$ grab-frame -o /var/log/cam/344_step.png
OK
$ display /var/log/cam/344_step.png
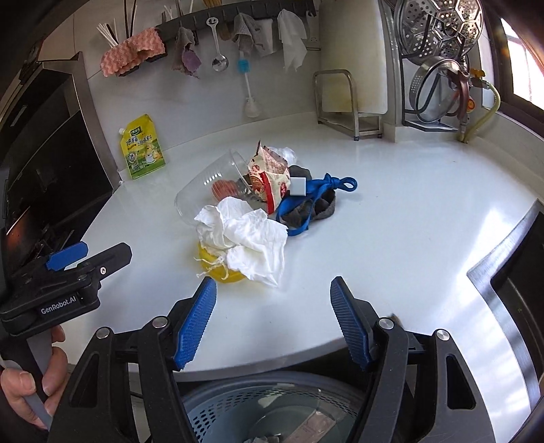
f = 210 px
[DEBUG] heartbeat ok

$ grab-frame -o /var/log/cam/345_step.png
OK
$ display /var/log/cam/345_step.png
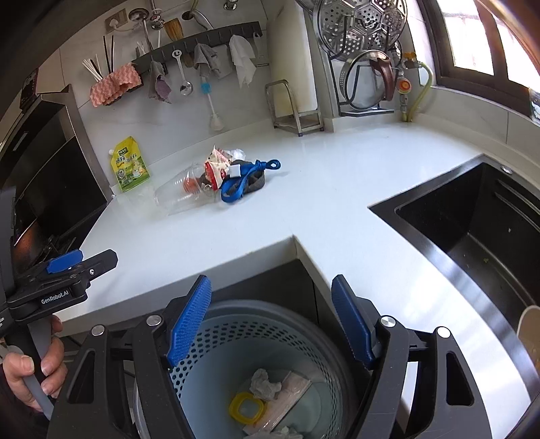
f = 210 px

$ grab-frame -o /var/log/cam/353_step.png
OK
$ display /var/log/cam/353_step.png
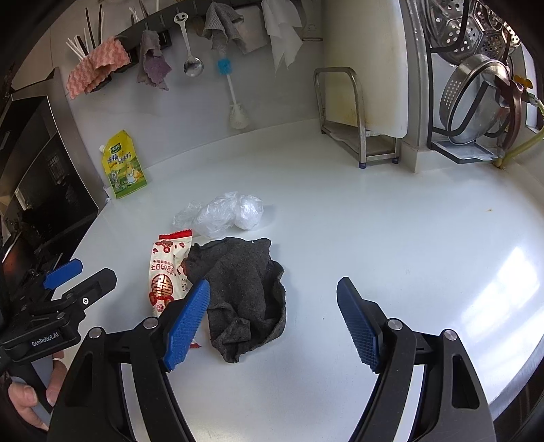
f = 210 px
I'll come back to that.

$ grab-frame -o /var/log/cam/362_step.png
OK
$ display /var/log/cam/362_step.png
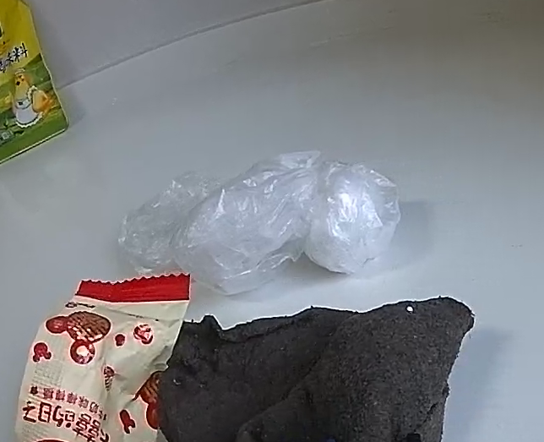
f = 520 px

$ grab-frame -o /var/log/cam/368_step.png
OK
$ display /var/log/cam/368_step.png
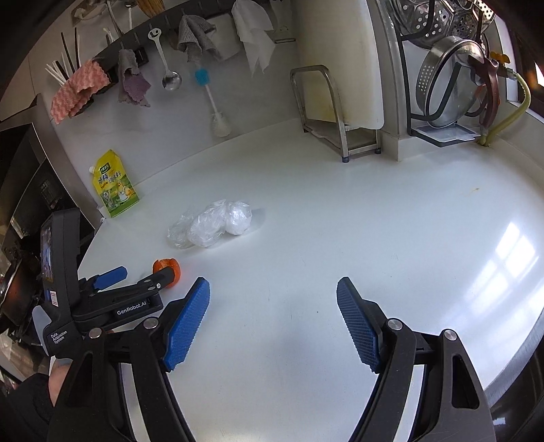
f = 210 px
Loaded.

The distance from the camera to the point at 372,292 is 16.5 cm.
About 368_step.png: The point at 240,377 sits 14.1 cm from the camera.
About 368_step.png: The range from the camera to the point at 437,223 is 19.0 cm.
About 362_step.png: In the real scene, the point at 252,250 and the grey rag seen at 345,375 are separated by 8.0 cm, point to point.
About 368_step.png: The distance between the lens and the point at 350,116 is 25.5 cm.
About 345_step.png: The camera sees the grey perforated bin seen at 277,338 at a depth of 27.1 cm.
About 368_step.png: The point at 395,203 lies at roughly 23.0 cm from the camera.
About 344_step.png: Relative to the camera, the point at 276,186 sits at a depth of 20.2 cm.
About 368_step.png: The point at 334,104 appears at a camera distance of 26.2 cm.
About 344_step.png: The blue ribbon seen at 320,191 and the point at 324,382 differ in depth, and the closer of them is the point at 324,382.
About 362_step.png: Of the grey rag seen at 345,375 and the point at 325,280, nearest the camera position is the grey rag seen at 345,375.
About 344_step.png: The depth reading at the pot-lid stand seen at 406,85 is 29.9 cm.
